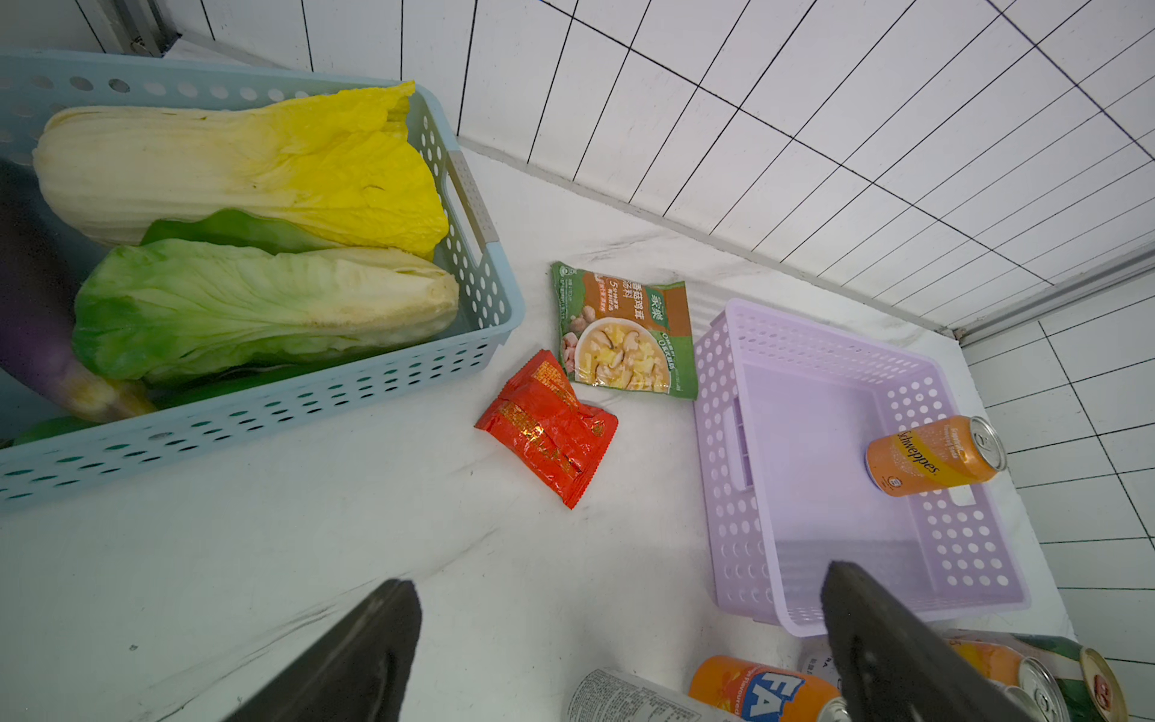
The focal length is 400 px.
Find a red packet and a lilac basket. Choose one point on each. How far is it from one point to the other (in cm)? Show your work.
Red packet: at (559, 432), depth ~ 32.3 cm
Lilac basket: at (808, 389), depth ~ 49.6 cm
Offset in the image plane ~ 28.9 cm
Depth offset = 49.6 - 32.3 = 17.3 cm
Straight-line distance = sqrt(offset in the image plane**2 + depth offset**2) = sqrt(28.9**2 + 17.3**2) = 33.7 cm
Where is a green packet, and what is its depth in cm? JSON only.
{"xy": [623, 322], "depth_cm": 40.4}
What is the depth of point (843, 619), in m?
0.08
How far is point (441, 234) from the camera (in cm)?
28.2
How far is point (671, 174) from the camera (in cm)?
48.5
